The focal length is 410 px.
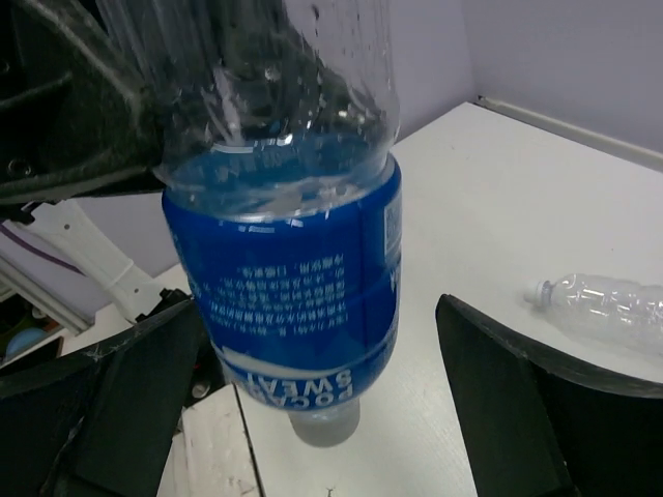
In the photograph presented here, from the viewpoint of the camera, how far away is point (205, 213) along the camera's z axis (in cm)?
8.6

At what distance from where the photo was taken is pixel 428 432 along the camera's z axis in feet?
1.506

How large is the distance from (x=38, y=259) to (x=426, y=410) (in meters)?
0.772

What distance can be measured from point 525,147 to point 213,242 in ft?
2.553

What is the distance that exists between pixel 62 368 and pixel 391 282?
0.075m

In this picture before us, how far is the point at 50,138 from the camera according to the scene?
113mm

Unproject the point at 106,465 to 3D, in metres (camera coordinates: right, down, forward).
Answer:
(-0.048, 0.045, 0.085)

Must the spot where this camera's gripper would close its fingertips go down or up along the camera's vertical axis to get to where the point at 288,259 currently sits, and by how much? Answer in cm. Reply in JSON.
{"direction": "up", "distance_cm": 1.8}

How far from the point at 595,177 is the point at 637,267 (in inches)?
7.44

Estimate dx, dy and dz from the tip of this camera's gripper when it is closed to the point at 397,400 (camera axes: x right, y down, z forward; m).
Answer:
(0.083, 0.163, 0.351)

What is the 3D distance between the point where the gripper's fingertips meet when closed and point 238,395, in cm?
50.8

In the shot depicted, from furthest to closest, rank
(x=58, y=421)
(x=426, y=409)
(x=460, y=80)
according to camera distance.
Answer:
(x=460, y=80)
(x=426, y=409)
(x=58, y=421)

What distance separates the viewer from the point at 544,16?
671mm

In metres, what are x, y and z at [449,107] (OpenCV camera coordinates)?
(0.269, -0.336, 0.948)

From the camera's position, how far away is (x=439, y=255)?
637 mm

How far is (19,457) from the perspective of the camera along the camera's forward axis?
0.062 m

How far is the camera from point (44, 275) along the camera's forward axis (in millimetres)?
811

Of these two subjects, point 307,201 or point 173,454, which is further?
point 173,454

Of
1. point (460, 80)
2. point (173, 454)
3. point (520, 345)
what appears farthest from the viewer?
point (460, 80)

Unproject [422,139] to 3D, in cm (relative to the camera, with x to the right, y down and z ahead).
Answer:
(19.2, -24.4, 88.6)

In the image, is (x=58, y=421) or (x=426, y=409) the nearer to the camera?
(x=58, y=421)

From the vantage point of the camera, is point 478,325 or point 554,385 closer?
point 554,385

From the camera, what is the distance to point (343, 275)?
8.9cm

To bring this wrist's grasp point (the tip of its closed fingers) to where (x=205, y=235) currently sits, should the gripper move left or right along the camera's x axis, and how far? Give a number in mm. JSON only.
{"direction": "left", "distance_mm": 22}

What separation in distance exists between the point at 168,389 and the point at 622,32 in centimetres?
73.3

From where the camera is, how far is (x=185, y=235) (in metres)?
0.091

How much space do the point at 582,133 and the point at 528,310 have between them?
1.322 ft
